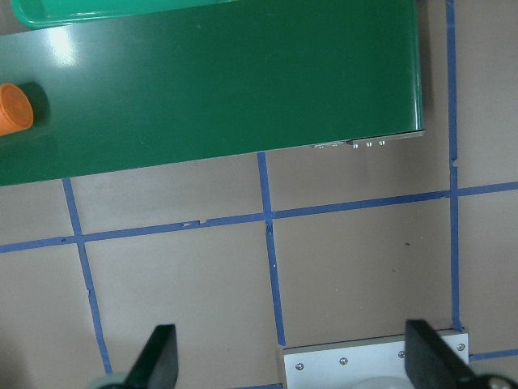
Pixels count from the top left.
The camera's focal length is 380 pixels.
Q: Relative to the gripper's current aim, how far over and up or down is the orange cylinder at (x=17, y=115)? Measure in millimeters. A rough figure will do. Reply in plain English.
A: 247 millimetres to the left and 111 millimetres up, roughly.
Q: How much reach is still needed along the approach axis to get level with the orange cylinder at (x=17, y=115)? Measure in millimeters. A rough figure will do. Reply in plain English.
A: Roughly 213 millimetres ahead of the tips.
